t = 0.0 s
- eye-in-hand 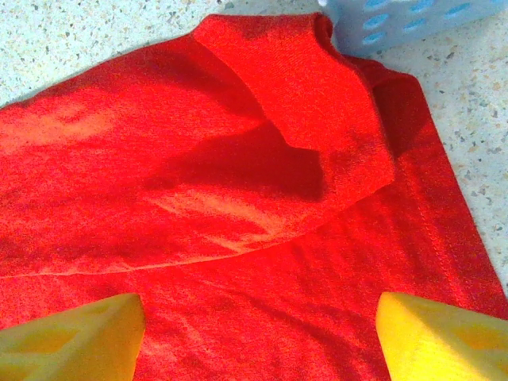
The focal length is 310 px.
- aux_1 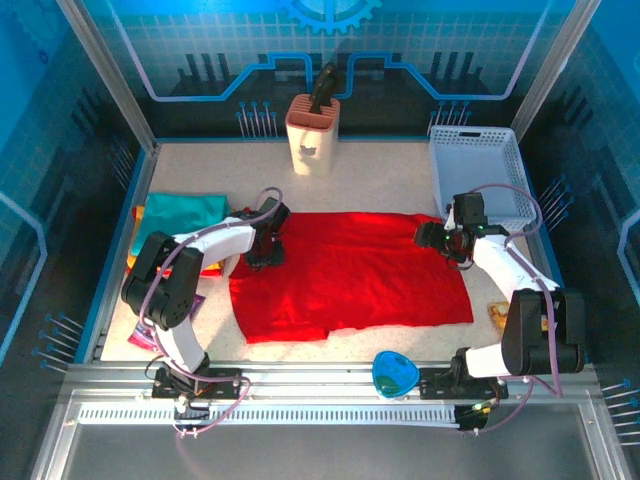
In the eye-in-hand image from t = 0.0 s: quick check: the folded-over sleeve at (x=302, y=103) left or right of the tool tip right
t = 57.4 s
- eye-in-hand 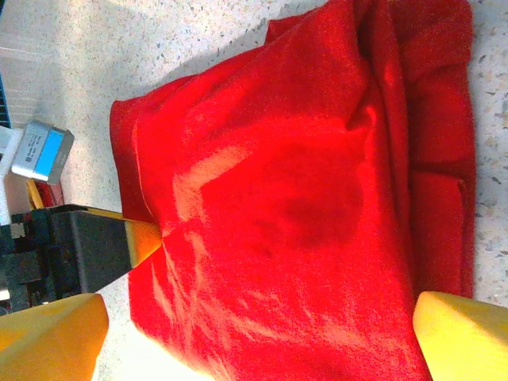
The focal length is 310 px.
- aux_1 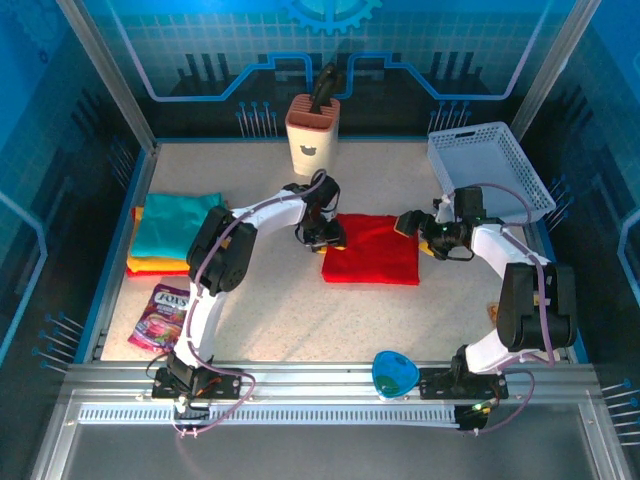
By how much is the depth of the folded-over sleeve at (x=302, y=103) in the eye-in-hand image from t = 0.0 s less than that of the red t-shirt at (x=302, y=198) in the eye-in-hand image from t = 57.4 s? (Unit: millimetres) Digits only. 41
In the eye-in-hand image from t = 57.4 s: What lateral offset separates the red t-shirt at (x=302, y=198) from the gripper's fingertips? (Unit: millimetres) right: 22
